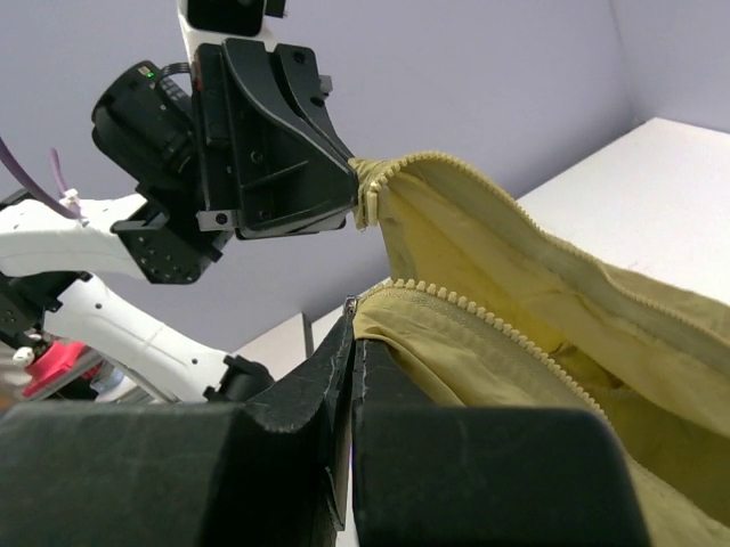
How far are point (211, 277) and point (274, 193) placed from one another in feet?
2.07

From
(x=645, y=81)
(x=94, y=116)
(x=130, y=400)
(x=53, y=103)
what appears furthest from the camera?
(x=130, y=400)

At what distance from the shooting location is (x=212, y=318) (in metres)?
0.84

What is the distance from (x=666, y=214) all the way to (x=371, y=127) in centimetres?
44.4

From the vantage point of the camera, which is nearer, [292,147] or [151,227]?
[292,147]

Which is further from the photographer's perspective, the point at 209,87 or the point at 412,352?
the point at 209,87

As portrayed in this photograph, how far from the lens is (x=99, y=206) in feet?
1.22

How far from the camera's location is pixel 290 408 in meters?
0.07

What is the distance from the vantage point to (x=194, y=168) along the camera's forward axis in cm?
29.0

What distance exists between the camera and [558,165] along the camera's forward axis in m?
0.82

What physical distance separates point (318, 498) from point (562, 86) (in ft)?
2.76

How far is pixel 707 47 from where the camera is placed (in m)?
0.58

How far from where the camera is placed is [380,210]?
172 mm

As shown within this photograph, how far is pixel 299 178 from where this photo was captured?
7.91 inches

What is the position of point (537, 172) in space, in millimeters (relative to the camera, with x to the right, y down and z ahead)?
(301, -182, 823)

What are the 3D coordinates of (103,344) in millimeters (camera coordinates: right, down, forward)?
(-297, 80, 487)

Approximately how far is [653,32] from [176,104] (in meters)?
0.70
